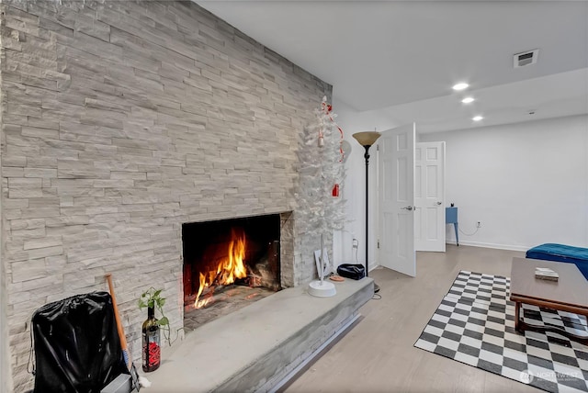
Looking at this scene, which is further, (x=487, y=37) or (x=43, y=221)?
(x=487, y=37)

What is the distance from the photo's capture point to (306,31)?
1958mm

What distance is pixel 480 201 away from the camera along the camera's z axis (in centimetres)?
565

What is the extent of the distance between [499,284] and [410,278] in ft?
3.41

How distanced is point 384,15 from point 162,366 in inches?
93.7

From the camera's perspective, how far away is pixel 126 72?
54.1 inches

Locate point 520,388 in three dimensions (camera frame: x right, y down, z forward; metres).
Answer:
(1.40, 1.19, 1.72)

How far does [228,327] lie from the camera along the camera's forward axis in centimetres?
180

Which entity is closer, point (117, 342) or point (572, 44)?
point (117, 342)

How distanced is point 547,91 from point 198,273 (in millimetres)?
4530

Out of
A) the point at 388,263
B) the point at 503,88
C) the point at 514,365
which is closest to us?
the point at 514,365

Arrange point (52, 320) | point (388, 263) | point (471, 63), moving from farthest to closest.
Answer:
point (388, 263) > point (471, 63) > point (52, 320)

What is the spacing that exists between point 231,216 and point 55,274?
96 centimetres

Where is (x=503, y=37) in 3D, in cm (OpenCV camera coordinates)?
(151, -115, 201)

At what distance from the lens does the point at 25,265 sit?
1097 millimetres

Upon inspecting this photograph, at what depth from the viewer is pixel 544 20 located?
1827 mm

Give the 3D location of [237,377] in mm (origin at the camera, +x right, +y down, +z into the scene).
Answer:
(-276, 885, 1356)

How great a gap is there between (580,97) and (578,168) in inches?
66.3

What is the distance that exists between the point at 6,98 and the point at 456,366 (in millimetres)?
2830

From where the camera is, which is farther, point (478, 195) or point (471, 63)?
point (478, 195)

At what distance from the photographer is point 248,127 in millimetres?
2020

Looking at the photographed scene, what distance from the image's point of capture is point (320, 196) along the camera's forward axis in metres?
2.37

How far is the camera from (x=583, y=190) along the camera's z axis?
4.72 m
